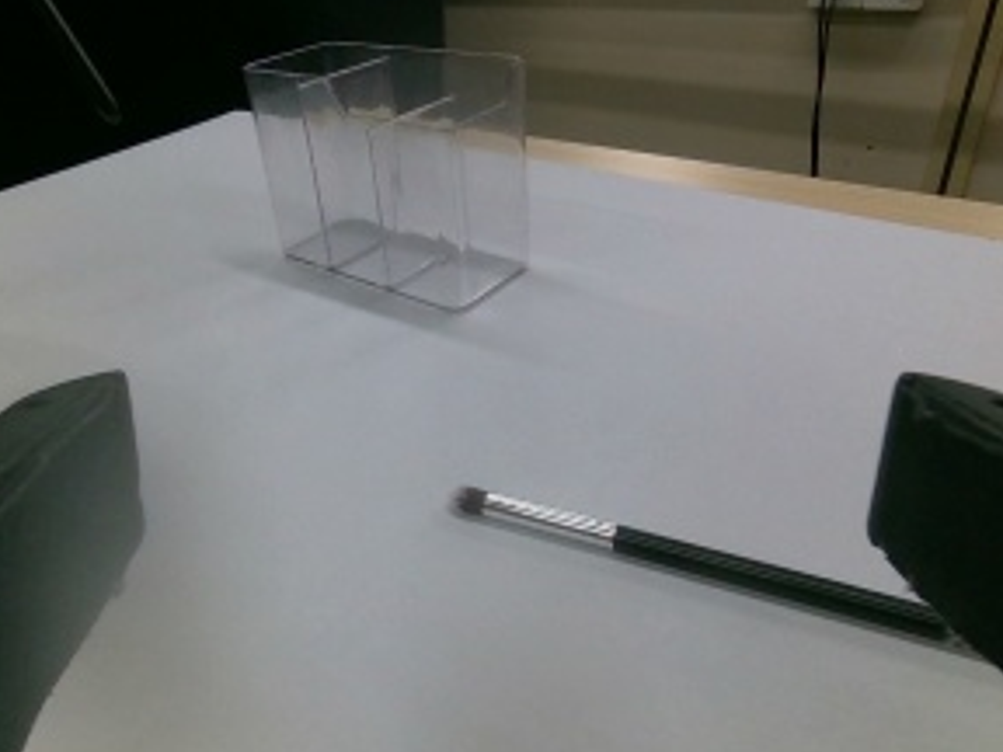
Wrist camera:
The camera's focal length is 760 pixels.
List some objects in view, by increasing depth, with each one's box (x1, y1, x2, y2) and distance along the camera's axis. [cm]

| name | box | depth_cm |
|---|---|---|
| black makeup brush | [456, 487, 972, 655] | 18.7 |
| clear plastic organizer | [244, 42, 529, 310] | 32.2 |

